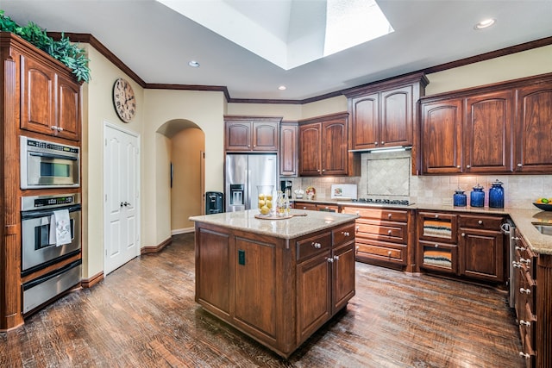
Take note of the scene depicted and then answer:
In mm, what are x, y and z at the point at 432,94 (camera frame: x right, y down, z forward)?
(2309, -1323, 3697)

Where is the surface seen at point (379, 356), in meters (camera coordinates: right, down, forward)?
(0.76, 1.27, 1.85)

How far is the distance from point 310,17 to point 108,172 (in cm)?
347

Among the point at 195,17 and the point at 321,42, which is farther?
the point at 321,42

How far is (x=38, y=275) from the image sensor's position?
2443 mm

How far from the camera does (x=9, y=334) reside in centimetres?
211

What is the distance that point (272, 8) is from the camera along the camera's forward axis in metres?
3.23

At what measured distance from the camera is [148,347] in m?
1.94

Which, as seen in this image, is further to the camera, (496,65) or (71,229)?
(496,65)

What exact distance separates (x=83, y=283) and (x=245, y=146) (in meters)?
3.08

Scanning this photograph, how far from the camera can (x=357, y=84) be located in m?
4.48

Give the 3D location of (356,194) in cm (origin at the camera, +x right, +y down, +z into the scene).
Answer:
(148, 19, 461)

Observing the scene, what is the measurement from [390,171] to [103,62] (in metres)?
4.57

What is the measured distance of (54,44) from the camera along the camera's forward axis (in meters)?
2.73

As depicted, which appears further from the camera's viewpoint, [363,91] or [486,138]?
[363,91]

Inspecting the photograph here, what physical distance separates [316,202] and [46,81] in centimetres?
382

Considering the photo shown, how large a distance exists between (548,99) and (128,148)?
555 cm

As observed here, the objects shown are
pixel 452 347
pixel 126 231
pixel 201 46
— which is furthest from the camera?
pixel 126 231

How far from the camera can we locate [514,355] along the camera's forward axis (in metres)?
1.83

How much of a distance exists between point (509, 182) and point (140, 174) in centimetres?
551

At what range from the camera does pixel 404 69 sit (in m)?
3.85

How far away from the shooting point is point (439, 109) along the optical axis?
3510 mm

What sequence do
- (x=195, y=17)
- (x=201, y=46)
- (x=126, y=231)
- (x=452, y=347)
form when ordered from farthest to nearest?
(x=126, y=231)
(x=201, y=46)
(x=195, y=17)
(x=452, y=347)
